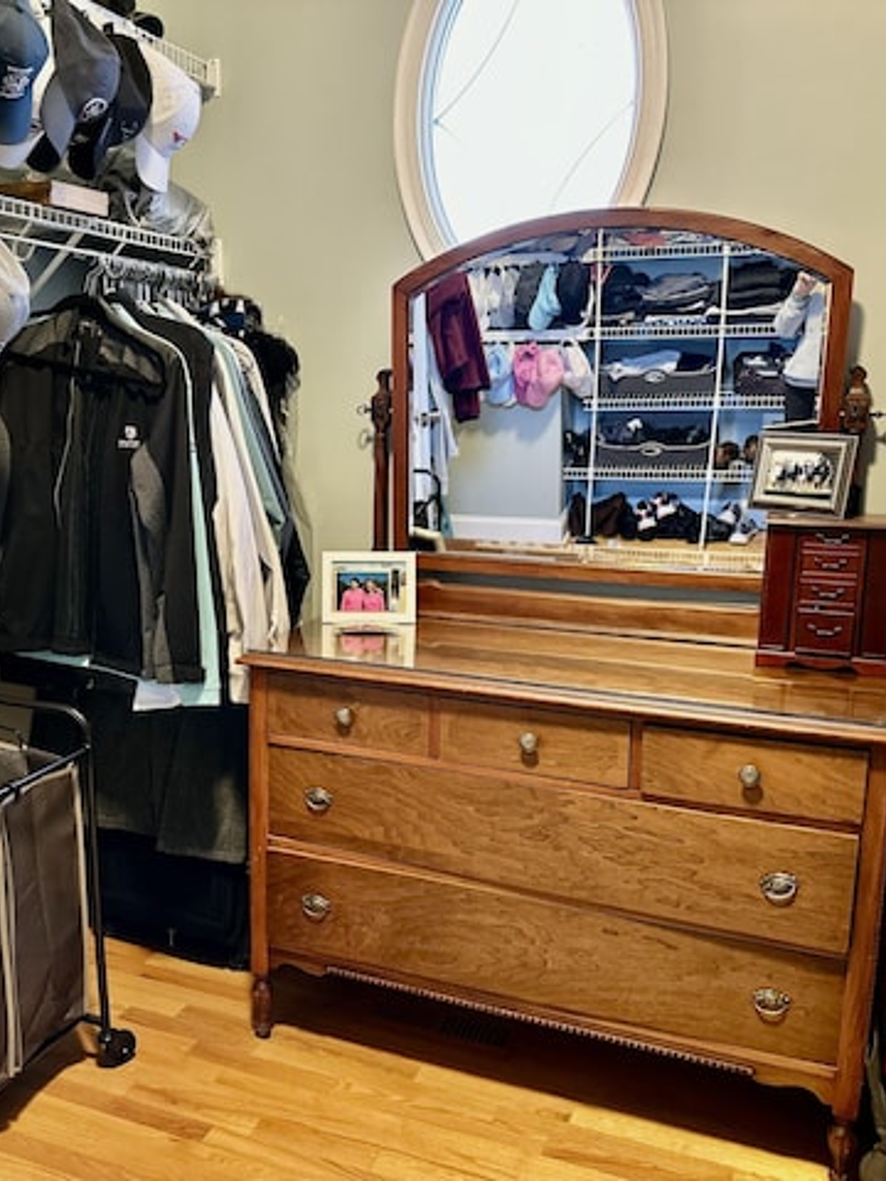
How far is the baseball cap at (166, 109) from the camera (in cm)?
224.0
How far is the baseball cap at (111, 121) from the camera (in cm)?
213.1
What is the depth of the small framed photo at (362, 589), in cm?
236.5
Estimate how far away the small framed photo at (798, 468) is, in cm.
211.3
